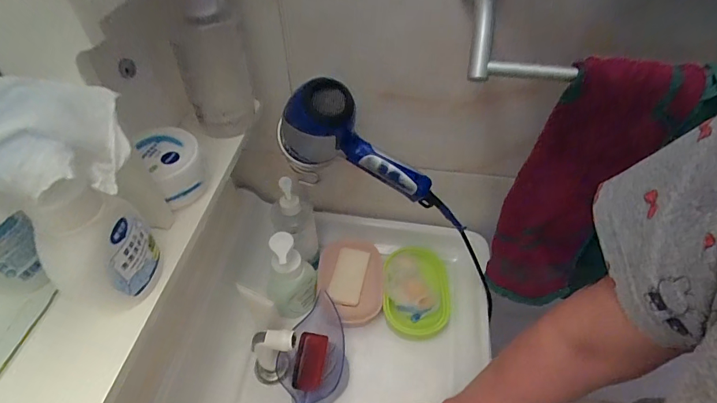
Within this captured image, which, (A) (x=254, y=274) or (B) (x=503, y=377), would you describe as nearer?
(B) (x=503, y=377)

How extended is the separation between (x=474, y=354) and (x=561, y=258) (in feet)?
0.67

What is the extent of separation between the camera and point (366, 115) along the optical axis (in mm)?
614

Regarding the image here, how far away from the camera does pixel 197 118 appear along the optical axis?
48.6 cm

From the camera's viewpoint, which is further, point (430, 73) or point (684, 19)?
point (430, 73)

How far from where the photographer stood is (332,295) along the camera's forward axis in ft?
2.11

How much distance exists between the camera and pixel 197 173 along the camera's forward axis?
411 mm

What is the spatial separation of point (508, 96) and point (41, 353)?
553mm

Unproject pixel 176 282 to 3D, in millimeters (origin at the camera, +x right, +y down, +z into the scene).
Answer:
(-310, 138, 674)

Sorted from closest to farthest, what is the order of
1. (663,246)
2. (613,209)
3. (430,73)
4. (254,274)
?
1. (663,246)
2. (613,209)
3. (430,73)
4. (254,274)

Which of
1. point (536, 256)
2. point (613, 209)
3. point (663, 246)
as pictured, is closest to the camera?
point (663, 246)

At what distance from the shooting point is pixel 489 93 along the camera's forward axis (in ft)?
1.69

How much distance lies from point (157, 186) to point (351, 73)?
40.7cm

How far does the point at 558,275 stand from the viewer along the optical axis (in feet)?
1.79

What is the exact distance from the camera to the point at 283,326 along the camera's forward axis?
0.65 m

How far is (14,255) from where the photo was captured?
1.083 feet

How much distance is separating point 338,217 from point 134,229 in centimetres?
42.8

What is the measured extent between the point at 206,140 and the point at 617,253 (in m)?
0.46

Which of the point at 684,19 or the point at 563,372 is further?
the point at 684,19

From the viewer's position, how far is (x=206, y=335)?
2.232 ft

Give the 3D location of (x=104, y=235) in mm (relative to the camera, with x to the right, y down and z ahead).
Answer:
(-194, 26, 301)

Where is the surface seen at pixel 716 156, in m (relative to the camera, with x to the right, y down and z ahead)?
(0.220, -0.028, 0.243)

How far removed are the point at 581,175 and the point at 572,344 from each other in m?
0.17
